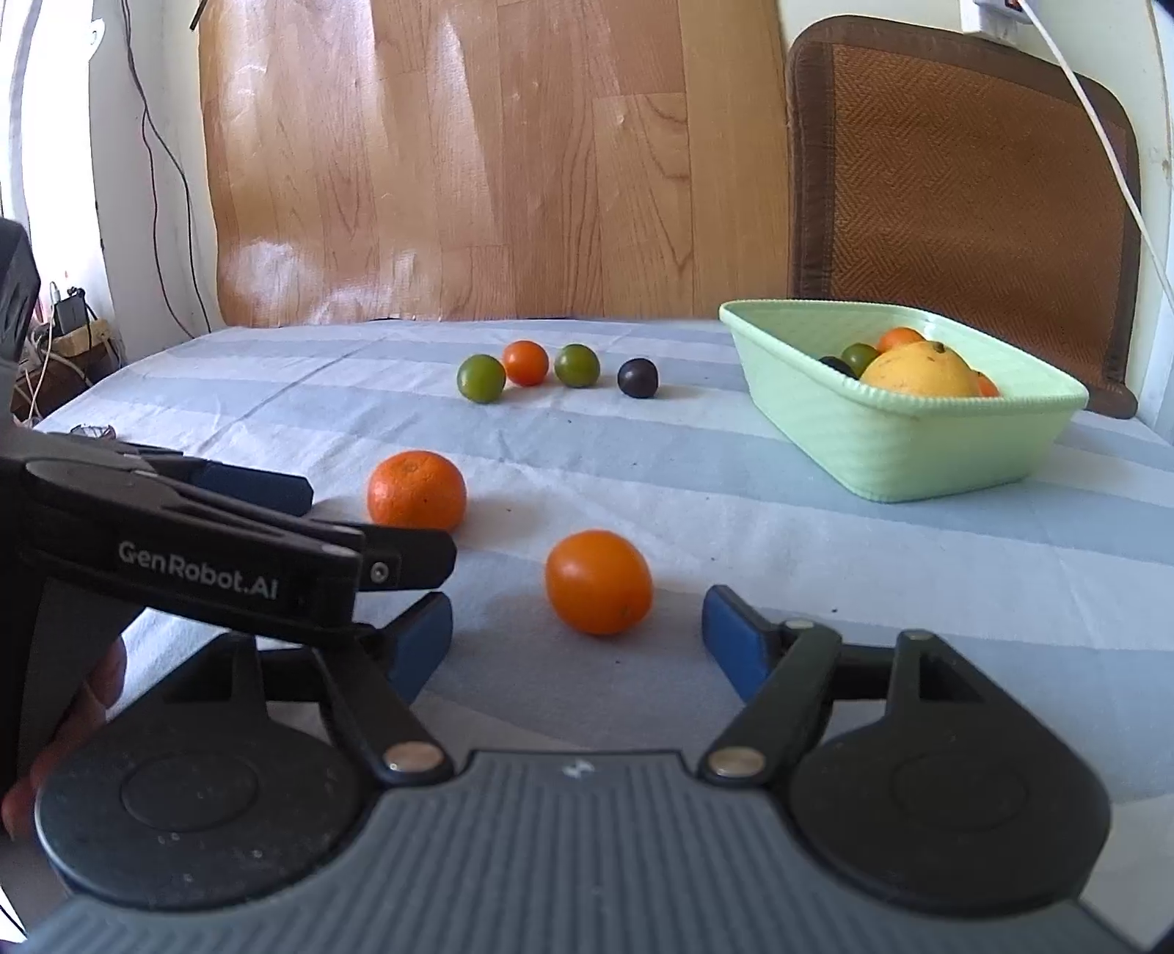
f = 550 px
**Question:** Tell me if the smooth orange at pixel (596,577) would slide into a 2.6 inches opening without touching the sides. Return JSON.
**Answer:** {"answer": true}

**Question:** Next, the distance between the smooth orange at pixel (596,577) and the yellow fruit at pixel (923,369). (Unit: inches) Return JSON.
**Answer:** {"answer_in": 6.4}

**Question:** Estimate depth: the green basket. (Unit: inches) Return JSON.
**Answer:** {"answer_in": 7.3}

